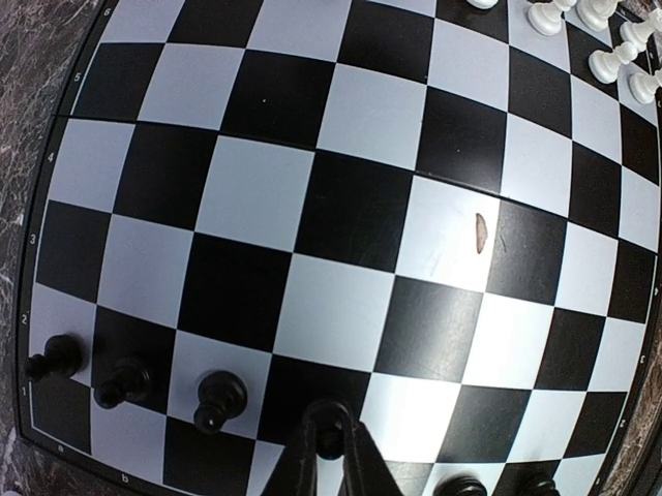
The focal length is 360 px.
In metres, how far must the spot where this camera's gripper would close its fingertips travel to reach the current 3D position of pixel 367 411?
0.018

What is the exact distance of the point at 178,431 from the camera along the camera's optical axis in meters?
0.104

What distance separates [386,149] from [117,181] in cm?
9.0

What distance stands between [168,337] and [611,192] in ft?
0.576

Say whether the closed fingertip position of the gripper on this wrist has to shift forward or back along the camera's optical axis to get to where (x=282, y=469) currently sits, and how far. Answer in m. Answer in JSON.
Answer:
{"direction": "back", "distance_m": 0.026}

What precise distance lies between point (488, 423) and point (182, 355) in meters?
0.108

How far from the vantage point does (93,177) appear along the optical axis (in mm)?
105

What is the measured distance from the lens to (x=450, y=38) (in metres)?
0.109

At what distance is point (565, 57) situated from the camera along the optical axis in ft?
0.363

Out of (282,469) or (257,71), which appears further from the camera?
(257,71)

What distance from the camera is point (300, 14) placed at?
4.23 inches

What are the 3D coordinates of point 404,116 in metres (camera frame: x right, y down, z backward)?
(0.027, -0.043, -0.108)

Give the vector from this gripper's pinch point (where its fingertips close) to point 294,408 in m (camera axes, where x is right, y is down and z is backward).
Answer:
(-0.011, -0.004, -0.012)

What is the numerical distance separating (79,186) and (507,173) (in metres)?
0.150

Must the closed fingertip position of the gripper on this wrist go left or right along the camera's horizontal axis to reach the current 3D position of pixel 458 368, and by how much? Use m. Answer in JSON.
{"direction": "right", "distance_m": 0.042}

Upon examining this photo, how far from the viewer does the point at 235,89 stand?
106mm

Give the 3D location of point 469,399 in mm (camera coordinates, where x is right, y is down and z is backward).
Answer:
(50, 51, -107)

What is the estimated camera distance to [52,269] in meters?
0.103

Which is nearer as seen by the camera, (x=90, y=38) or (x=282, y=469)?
(x=282, y=469)

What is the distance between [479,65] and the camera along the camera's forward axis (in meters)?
0.109

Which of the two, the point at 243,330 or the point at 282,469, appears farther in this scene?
the point at 243,330

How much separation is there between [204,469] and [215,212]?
8.9cm

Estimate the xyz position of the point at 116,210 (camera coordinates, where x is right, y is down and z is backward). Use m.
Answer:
(-0.069, -0.013, -0.105)

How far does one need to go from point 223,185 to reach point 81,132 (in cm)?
6.2

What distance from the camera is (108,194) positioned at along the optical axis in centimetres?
10.5
